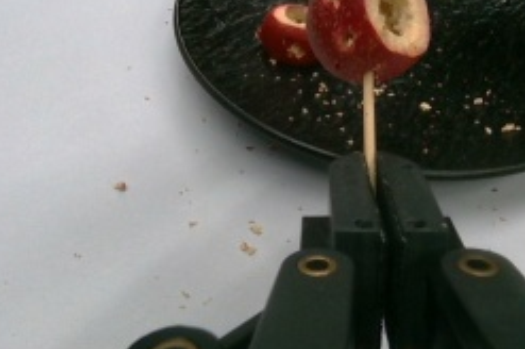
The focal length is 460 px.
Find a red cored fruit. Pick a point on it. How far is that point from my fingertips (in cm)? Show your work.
Where the fingertips would meet: at (362, 197), depth ≈ 11.4 cm
Red cored fruit: at (283, 28), depth ≈ 19.2 cm
Ahead = object depth - fingertip depth = 19.2 - 11.4 = 7.8 cm
Right of the fingertips ≈ -2.6 cm
Down from the fingertips ≈ -6.5 cm
Total distance = √(ahead² + right² + down²) = √(7.8² + (-2.6)² + (-6.5)²) = 10.5 cm
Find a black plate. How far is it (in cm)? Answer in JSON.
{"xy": [509, 96], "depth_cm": 20.0}
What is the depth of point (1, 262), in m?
0.148
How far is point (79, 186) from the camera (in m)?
0.169
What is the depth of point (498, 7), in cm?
24.6
